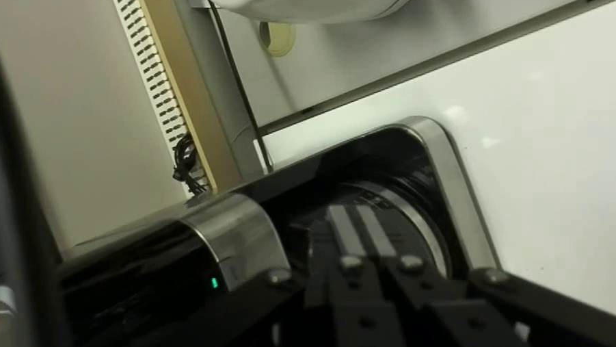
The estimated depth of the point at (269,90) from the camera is 77.4 centimeters.
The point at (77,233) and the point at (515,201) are 49.2 centimeters apart.
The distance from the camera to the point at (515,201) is 44.1 centimeters.
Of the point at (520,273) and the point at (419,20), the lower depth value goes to the point at (520,273).
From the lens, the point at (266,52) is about 75.6 centimeters away.
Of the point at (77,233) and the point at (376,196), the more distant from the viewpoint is the point at (77,233).
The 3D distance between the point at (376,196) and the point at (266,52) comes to 42.1 centimeters.
